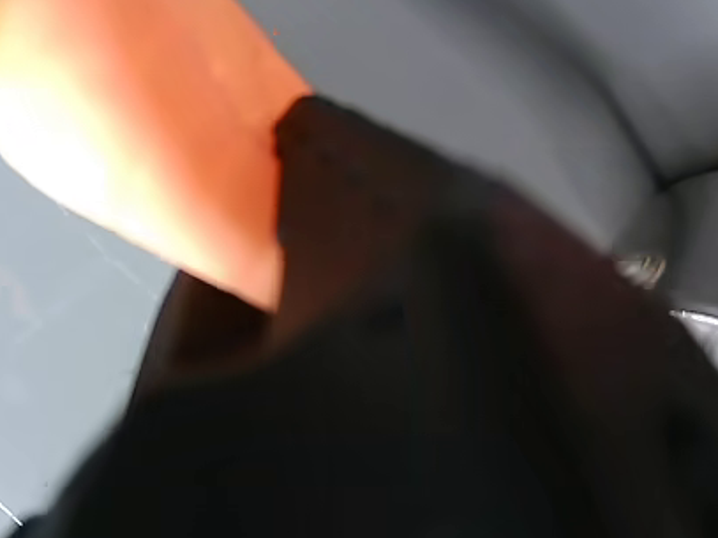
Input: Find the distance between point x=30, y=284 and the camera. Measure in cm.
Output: ~47.9 centimeters
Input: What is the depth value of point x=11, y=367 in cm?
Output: ~48.6 centimeters
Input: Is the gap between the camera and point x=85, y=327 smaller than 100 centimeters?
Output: Yes
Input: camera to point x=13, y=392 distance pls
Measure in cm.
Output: ~48.6 centimeters
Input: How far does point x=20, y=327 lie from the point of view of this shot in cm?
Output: ~48.0 centimeters
